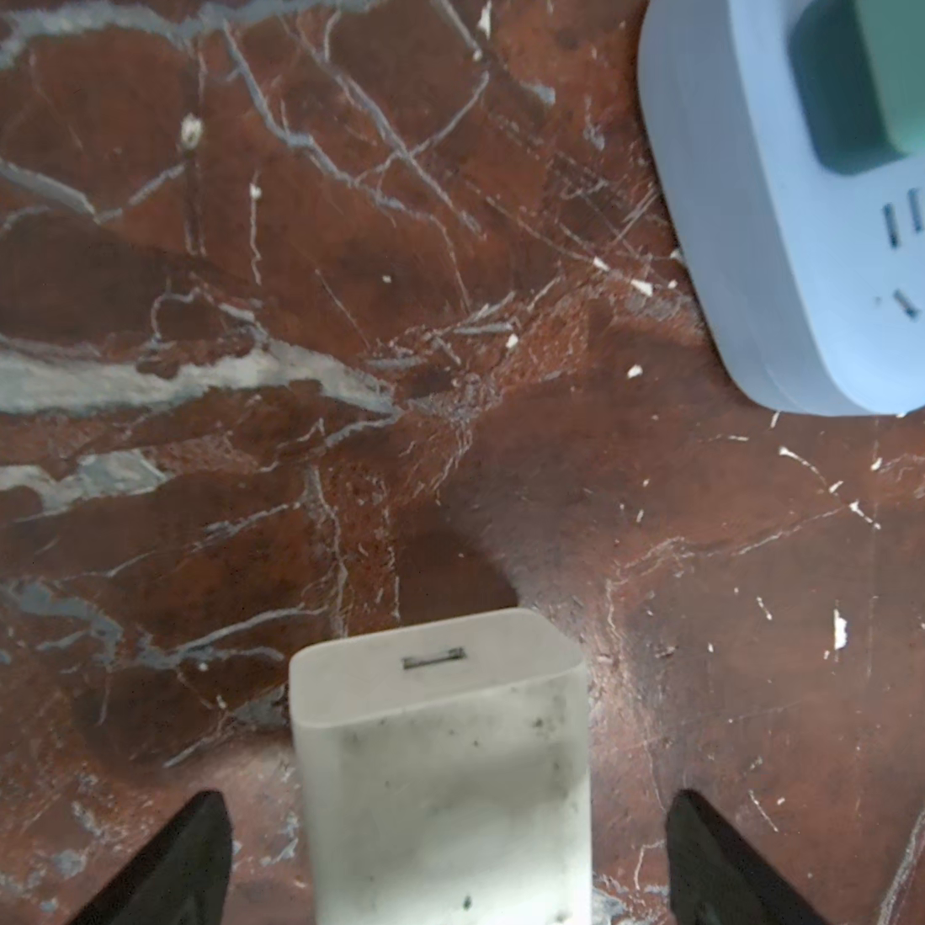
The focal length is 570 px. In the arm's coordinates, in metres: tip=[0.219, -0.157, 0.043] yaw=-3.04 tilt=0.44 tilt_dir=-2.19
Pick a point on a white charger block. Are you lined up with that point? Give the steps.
White charger block: at (444, 787)
Where the gripper would land: (440, 810)
Gap right in the picture: about 0.000 m
Gap up in the picture: about 0.004 m
Picture right, in the arm's axes = (cos(yaw), sin(yaw)) = (cos(-3.04), sin(-3.04)) = (-0.995, -0.101)
Picture up, in the arm's axes = (-sin(yaw), cos(yaw)) = (0.101, -0.995)
Move = gap right * picture right + gap up * picture up = 0.000 * (-0.995, -0.101) + 0.004 * (0.101, -0.995) = (0.000, -0.004) m
New position = tip + move = (0.219, -0.157) + (0.000, -0.004) = (0.219, -0.161) m
Distance to move = sqrt(0.000^2 + (-0.004)^2) = 0.004 m
Lined up (within 0.02 m)? 0.004 < 0.02, so yes
